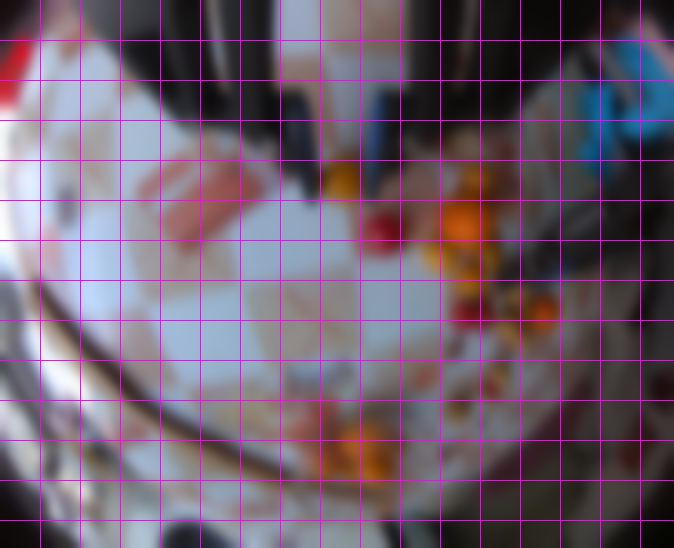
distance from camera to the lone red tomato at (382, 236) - 133 mm
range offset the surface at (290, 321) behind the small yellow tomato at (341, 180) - 39 mm
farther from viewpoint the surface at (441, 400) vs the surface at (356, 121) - the surface at (441, 400)
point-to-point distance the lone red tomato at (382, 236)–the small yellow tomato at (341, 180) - 40 mm
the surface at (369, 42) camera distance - 120 mm
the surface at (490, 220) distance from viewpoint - 130 mm
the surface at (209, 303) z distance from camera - 132 mm
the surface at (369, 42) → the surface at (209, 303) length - 186 mm
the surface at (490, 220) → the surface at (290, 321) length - 130 mm
